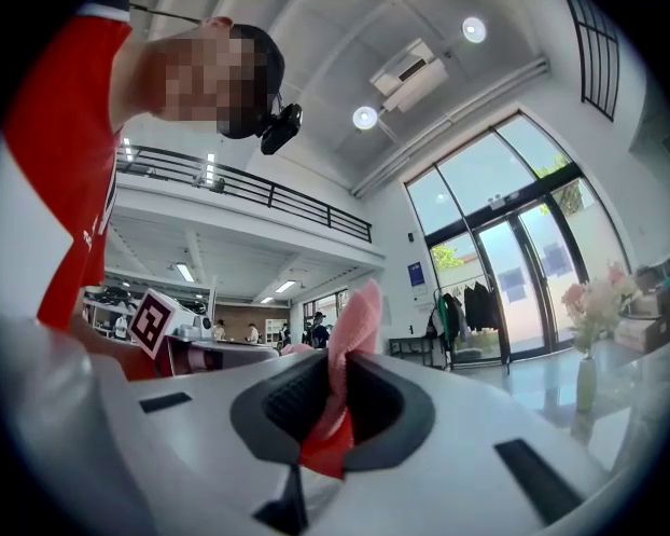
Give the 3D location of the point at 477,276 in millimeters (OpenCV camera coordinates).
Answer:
(2471, 148, 2263)

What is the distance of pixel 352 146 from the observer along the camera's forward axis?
409.0 cm

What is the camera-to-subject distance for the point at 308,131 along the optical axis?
11.866 ft

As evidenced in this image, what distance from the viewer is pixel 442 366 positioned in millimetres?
2222

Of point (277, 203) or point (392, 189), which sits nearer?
point (277, 203)

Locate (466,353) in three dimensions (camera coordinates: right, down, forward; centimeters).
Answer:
(238.1, 154.5, 223.9)

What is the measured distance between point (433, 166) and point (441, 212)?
1.328 meters

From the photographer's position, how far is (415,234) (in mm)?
3187

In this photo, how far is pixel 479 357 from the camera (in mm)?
2034

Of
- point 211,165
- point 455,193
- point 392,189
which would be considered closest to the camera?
point 211,165

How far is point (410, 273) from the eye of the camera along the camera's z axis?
3.120 m

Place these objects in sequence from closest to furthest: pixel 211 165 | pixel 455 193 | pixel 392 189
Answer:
pixel 211 165, pixel 455 193, pixel 392 189

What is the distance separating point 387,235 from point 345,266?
1.343 meters

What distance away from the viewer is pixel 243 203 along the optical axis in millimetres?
2075

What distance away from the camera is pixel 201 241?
8.077 feet

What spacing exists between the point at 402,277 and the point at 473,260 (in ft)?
4.690

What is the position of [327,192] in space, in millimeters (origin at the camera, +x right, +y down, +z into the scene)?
(-184, -1932, 3934)

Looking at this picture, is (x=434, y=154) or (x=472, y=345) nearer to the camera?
(x=472, y=345)

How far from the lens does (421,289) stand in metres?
2.881

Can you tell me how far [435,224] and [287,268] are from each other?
3381 millimetres

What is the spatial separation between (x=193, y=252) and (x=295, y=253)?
1.981 metres

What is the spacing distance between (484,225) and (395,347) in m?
2.901

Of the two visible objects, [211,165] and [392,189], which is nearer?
[211,165]
